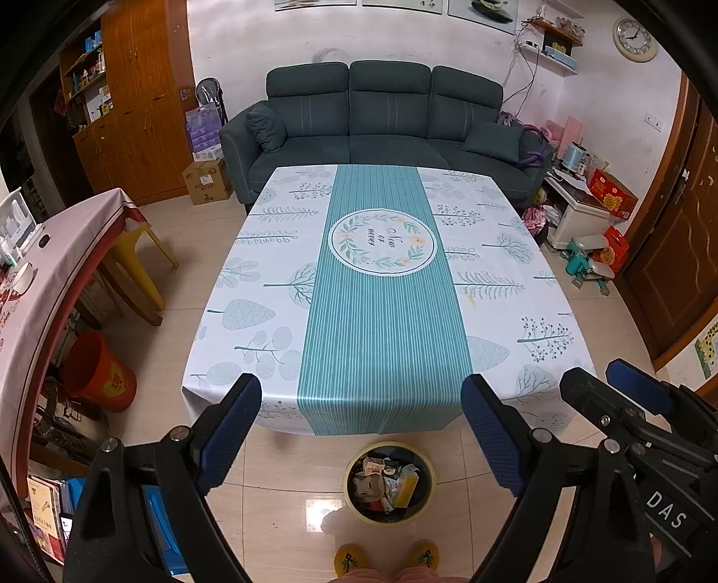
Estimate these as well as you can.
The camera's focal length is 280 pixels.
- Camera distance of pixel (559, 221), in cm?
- 141.6 cm
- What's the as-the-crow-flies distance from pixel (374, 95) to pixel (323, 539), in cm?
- 237.7 cm
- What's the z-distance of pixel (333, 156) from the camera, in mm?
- 1423 mm
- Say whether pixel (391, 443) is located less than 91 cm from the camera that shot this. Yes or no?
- yes
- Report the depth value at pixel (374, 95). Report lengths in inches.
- 59.6 in
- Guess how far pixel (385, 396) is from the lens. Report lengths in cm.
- 32.1 cm
